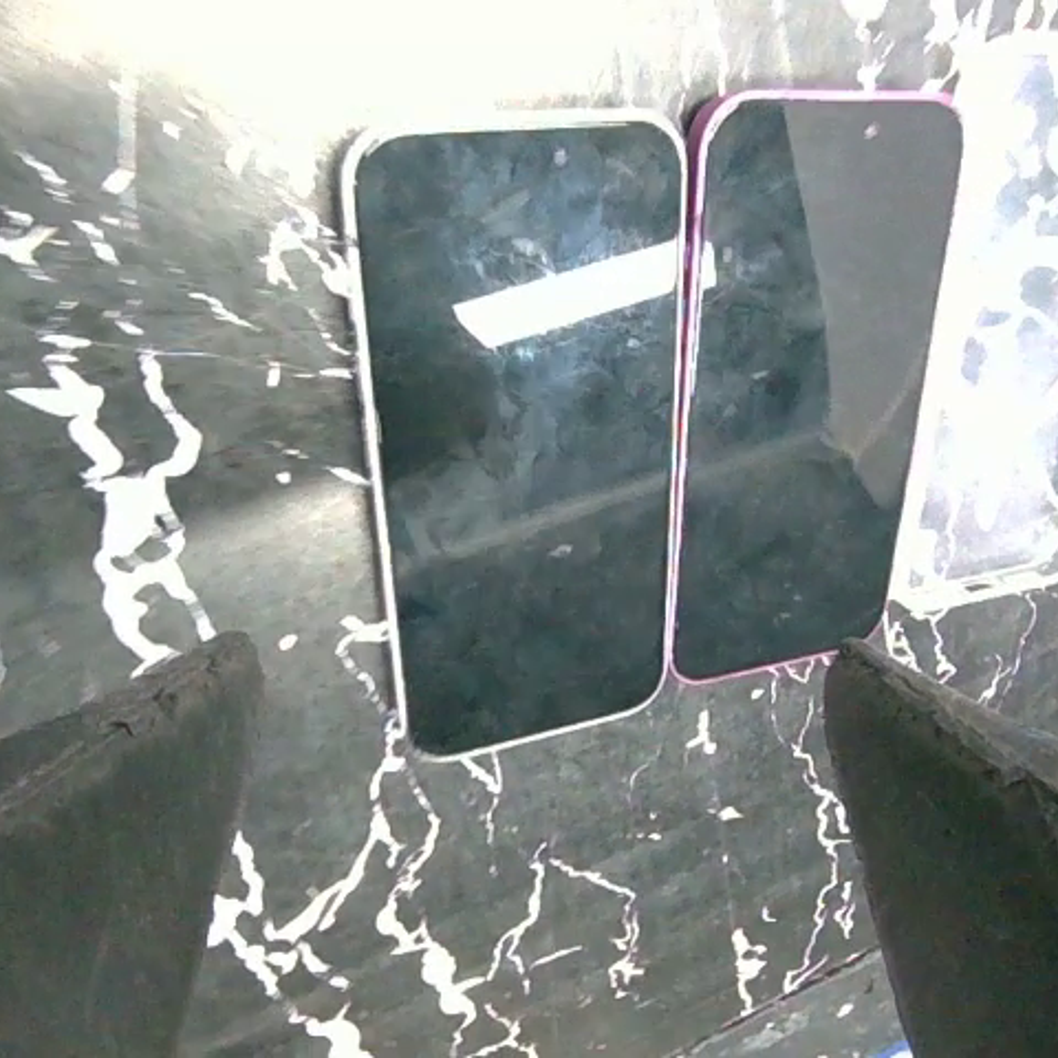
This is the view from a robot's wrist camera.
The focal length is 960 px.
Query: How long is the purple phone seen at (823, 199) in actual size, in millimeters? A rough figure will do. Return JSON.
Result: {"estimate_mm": 145}
